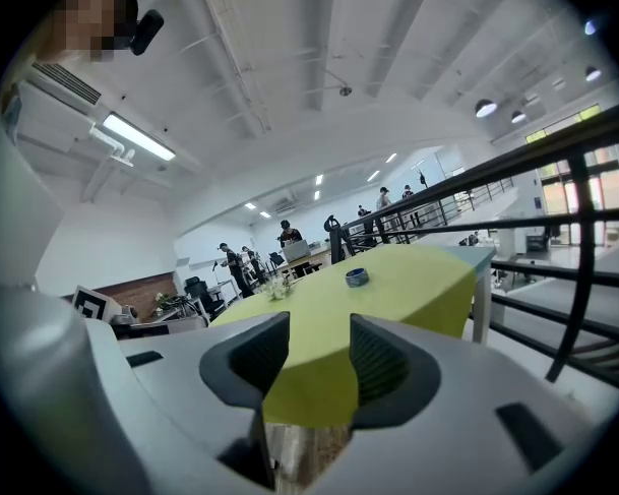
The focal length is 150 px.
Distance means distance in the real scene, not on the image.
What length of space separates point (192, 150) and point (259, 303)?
3.31m

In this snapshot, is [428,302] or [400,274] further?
[400,274]

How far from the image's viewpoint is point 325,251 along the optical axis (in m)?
2.36

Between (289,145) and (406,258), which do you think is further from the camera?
(289,145)

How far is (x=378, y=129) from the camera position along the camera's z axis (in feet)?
8.87

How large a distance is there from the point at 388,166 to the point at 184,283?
22.906ft

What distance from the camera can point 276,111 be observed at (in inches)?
92.61

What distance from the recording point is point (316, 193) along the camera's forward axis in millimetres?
5223

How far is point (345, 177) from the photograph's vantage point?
5230 millimetres

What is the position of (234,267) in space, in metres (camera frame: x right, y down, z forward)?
(-1.968, 0.541, 3.807)

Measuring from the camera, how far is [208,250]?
13.259 feet

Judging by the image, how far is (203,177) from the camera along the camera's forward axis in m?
2.77

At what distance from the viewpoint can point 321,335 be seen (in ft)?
1.13

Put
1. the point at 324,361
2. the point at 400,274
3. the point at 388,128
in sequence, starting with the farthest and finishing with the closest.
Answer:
the point at 388,128, the point at 400,274, the point at 324,361

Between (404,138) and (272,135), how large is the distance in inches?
116.05

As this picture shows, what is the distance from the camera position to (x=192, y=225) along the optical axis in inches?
111.00

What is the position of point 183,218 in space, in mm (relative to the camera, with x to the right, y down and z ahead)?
(-2771, -620, 2815)

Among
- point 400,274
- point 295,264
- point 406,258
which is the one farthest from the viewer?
point 295,264

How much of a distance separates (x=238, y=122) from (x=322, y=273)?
3.12m

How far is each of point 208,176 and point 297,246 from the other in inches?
97.39

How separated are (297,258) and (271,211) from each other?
359.5cm

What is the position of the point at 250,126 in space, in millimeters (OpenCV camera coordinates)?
(-1113, -2222, 2292)

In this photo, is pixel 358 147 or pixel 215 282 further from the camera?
pixel 215 282
